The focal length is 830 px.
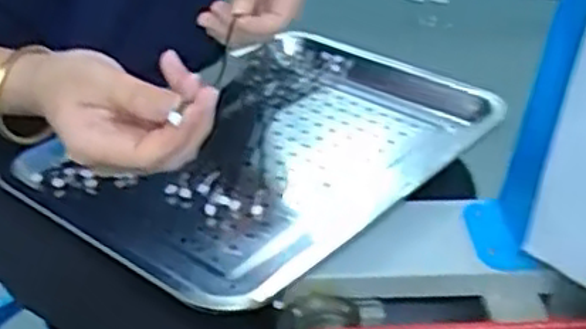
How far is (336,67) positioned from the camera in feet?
2.948

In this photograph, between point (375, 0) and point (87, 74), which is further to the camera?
point (375, 0)

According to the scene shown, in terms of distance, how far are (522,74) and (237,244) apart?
4.919 ft

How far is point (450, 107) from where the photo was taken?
0.804 metres

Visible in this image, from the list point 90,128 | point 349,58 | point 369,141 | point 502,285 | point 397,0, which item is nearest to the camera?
point 90,128

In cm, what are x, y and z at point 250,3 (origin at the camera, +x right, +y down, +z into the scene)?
(-3.6, -13.8, 71.3)

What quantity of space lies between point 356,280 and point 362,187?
10.7 cm

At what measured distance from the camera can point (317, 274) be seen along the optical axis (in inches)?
24.71

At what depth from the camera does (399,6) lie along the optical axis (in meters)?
2.140

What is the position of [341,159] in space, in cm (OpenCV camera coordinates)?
(4.4, -0.5, 75.5)

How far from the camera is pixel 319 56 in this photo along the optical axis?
92.1 centimetres

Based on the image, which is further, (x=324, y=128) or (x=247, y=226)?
(x=324, y=128)

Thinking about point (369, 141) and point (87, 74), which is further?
point (369, 141)

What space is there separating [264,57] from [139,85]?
16.94 inches

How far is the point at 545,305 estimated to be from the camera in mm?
655

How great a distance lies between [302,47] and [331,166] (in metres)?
0.224

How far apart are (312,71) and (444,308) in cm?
33.4

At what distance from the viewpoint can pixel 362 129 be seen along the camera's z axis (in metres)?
0.806

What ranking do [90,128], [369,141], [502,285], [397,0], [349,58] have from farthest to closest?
1. [397,0]
2. [349,58]
3. [369,141]
4. [502,285]
5. [90,128]

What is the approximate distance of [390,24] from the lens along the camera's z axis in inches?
83.52

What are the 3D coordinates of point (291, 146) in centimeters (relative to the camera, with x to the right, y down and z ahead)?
(-0.1, -1.6, 77.3)

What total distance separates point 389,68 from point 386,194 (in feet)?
0.682

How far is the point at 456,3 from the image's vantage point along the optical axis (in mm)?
2233
